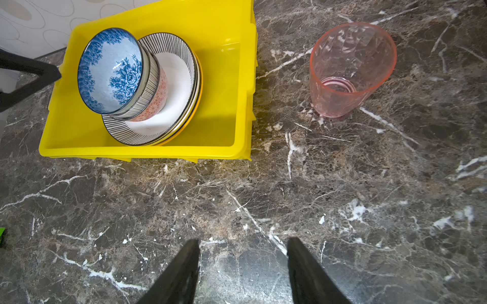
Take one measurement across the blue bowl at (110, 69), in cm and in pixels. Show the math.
Actual size: about 11.8 cm
Opposite edges: (96, 112), (128, 31)
Size in pixels = sqrt((128 - 96)^2 + (112 - 31)^2) = 87 px
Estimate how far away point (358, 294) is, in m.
0.216
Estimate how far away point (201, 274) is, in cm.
27.3
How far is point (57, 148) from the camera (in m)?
0.278
